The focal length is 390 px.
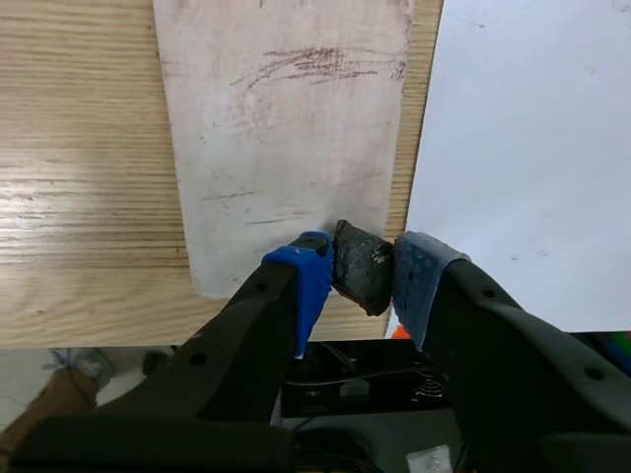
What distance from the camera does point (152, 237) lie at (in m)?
0.130

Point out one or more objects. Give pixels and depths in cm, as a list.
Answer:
- streak plate [286,138]: 10.6 cm
- mineral [360,267]: 14.3 cm

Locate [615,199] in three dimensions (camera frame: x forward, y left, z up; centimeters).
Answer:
(14.1, -10.9, 1.6)

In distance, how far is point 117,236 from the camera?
0.420 feet

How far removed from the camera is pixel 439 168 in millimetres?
128

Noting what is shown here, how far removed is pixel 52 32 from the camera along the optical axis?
0.324 ft

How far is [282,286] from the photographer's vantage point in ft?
0.353

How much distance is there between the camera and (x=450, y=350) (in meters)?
0.113

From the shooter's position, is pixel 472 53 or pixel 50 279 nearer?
pixel 472 53

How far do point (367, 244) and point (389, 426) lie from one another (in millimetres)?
349

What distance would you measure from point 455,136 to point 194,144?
0.080 meters

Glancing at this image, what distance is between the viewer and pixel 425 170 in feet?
0.418

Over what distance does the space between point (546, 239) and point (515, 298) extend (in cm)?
2.8

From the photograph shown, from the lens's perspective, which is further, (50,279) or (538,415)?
(50,279)

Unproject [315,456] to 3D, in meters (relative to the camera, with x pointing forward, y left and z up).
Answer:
(0.415, 0.003, -0.230)

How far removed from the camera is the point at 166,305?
143 millimetres

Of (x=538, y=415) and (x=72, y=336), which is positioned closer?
(x=538, y=415)

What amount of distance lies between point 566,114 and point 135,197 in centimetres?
14.1
